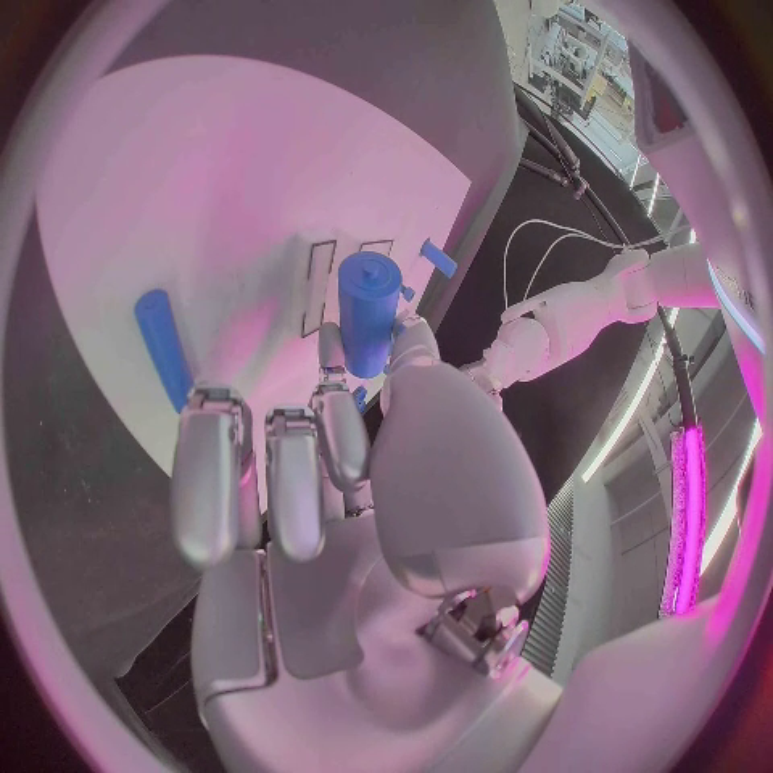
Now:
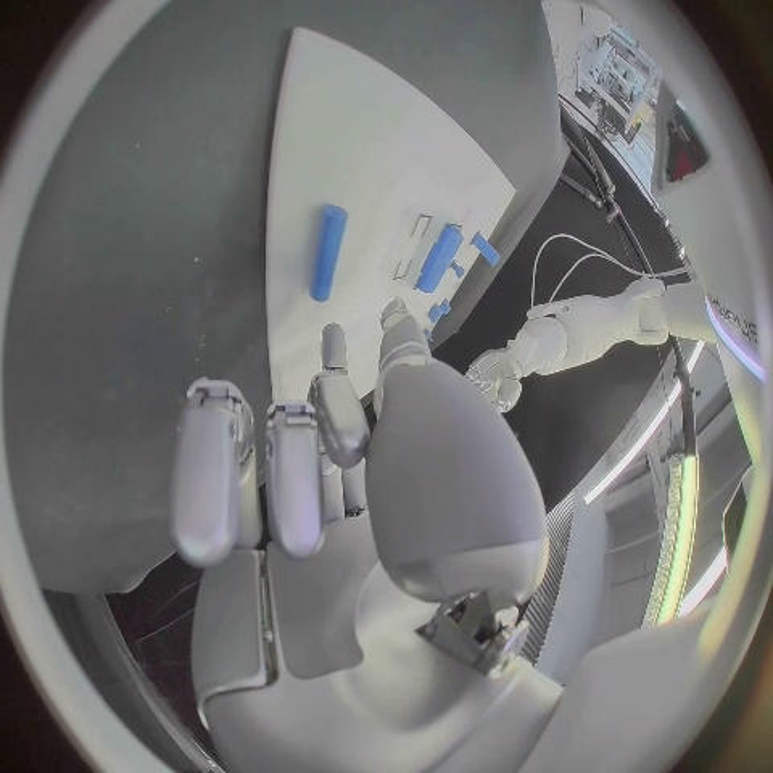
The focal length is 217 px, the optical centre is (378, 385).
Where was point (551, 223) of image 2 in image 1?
[516, 210]
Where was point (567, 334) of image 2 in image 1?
[548, 332]
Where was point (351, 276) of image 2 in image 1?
[234, 359]
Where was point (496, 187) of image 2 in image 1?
[446, 182]
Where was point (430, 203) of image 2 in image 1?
[336, 222]
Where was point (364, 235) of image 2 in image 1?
[229, 305]
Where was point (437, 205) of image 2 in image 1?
[349, 221]
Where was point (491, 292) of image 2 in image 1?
[461, 298]
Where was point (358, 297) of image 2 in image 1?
[259, 375]
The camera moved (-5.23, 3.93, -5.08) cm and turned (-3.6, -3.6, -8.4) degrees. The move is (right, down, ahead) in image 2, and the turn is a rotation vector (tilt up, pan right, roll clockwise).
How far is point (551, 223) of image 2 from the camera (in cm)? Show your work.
Same point in image 1: (516, 210)
Lens distortion: too large to triangulate
Depth by eye ≈ 49.6 cm
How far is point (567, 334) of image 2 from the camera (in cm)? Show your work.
Same point in image 1: (548, 332)
Lens distortion: too large to triangulate
Depth by eye ≈ 32.3 cm
